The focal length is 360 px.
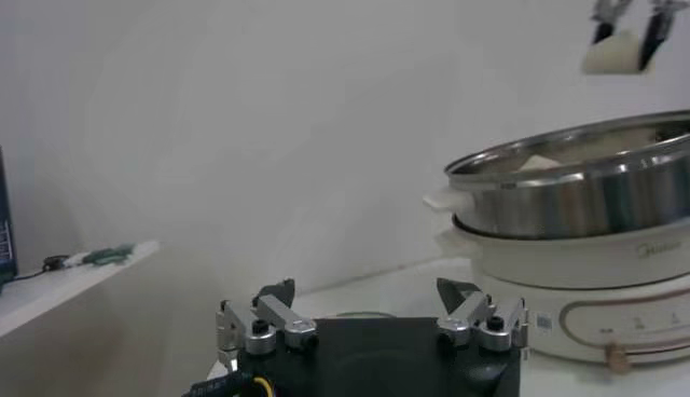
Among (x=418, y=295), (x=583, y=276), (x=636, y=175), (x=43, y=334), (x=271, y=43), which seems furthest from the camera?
(x=43, y=334)

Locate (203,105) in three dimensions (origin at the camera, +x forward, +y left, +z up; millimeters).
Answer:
(705, 290, 193)

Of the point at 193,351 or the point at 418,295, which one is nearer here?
the point at 418,295

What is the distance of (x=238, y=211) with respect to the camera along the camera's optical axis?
74.5 centimetres

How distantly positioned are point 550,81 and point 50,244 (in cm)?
109.6

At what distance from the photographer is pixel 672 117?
439 mm

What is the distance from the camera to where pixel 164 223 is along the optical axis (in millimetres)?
747

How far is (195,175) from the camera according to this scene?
730 millimetres

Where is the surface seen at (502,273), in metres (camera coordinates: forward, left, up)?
(0.406, -0.178, -0.082)

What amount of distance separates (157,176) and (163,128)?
0.10 meters

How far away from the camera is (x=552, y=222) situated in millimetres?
343

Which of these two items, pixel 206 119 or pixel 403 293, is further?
pixel 206 119

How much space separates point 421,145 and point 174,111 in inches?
19.79

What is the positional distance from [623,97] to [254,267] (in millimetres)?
841

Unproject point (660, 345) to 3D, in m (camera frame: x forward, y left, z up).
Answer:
(0.334, -0.297, -0.137)

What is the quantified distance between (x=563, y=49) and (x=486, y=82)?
16.2 centimetres

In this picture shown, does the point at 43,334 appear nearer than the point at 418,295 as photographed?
No

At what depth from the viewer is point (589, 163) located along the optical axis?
0.32m

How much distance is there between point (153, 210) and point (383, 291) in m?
0.51

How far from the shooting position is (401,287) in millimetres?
677

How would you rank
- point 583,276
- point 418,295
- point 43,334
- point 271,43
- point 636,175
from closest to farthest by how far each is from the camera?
point 636,175 → point 583,276 → point 418,295 → point 271,43 → point 43,334

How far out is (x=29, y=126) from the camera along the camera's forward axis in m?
0.71

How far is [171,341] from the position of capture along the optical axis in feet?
2.60
